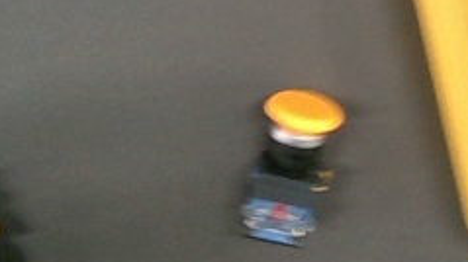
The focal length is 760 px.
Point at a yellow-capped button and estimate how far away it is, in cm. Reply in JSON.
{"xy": [304, 112], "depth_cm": 39.9}
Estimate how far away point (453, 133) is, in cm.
39.5
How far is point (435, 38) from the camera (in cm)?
38.0
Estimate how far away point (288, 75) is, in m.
0.41
